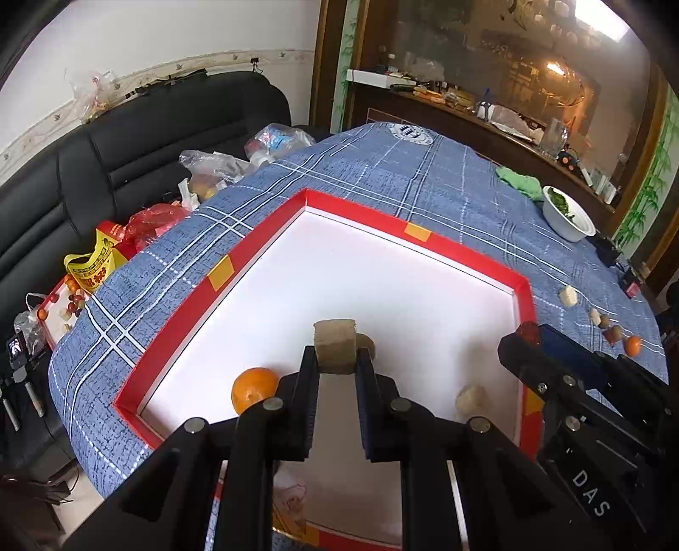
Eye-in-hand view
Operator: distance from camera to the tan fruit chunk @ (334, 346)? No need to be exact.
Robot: 106 mm
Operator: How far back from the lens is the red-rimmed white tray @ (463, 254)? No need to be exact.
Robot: 227 mm
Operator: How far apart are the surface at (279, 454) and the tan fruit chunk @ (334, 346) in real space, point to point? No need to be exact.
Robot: 52 mm
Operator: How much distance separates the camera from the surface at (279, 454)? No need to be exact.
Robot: 63 mm
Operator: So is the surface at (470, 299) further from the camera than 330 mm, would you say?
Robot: nope
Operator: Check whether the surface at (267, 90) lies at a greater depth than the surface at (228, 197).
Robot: yep
